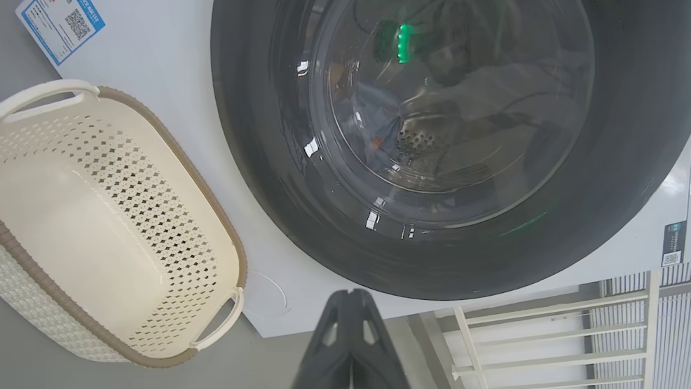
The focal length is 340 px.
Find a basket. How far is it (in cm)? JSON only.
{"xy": [84, 222], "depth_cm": 42.7}
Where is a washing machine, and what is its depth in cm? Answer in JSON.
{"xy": [476, 150], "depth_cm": 40.6}
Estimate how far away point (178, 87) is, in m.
0.39
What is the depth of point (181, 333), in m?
0.41
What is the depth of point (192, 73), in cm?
38.2
